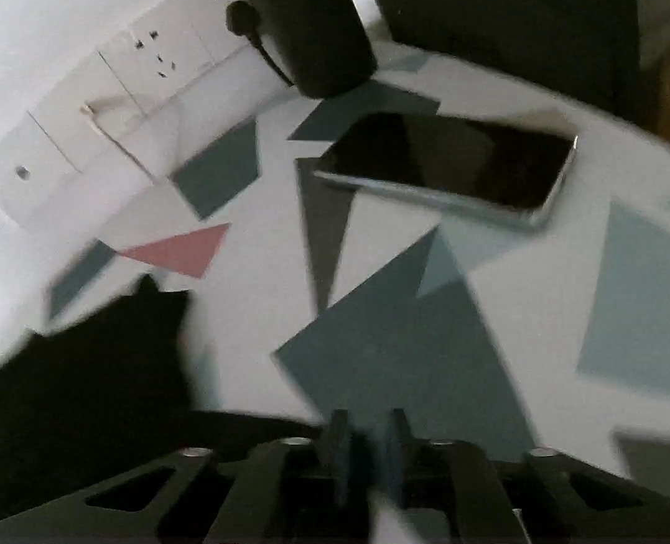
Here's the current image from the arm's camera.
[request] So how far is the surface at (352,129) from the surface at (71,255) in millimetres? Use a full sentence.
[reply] The estimated distance from the surface at (71,255) to the surface at (352,129) is 326 mm.
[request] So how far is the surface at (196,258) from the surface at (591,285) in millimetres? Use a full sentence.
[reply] The estimated distance from the surface at (591,285) to the surface at (196,258) is 272 mm.
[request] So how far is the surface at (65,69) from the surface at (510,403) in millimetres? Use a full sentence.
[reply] The estimated distance from the surface at (510,403) to the surface at (65,69) is 447 mm.
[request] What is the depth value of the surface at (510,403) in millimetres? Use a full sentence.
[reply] The photo places the surface at (510,403) at a depth of 189 mm.
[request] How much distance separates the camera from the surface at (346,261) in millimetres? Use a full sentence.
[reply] The distance between the lens and the surface at (346,261) is 280 mm.
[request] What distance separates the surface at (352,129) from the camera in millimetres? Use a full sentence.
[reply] The surface at (352,129) lies at roughly 348 mm from the camera.
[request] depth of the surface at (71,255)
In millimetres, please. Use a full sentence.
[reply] In camera coordinates, the surface at (71,255) has a depth of 446 mm.
